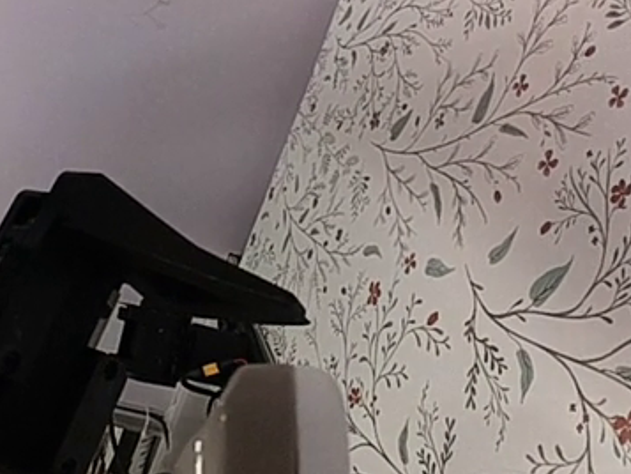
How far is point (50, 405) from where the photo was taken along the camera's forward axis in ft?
0.617

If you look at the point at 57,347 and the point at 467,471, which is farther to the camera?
the point at 467,471

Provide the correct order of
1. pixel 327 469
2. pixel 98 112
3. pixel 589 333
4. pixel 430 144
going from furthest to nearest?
1. pixel 98 112
2. pixel 430 144
3. pixel 589 333
4. pixel 327 469

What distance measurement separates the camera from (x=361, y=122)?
21.63 inches

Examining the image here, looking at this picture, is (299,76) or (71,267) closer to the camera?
(71,267)

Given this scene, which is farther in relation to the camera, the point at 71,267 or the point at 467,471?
the point at 467,471

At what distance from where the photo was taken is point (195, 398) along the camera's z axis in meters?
0.787

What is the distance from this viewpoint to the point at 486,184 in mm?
354

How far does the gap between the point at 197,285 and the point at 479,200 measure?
23.2cm

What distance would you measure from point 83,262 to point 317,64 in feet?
1.904

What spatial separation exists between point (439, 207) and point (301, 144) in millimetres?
321

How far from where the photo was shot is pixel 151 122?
744mm

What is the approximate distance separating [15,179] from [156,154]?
0.630 feet

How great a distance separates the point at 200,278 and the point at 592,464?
0.183m

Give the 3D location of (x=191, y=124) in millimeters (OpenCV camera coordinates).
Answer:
(-159, -145, 759)

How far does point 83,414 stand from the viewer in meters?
0.194

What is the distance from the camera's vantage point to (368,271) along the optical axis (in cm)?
46.2

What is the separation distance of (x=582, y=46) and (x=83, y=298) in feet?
0.910

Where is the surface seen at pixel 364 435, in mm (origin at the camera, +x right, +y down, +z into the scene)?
(35, 135, 396)

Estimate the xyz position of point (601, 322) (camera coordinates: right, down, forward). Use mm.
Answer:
(127, 39, 248)

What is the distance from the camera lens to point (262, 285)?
168 mm

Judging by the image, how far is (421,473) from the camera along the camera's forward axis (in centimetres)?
33.1

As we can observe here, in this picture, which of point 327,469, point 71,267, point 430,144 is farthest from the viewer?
point 430,144
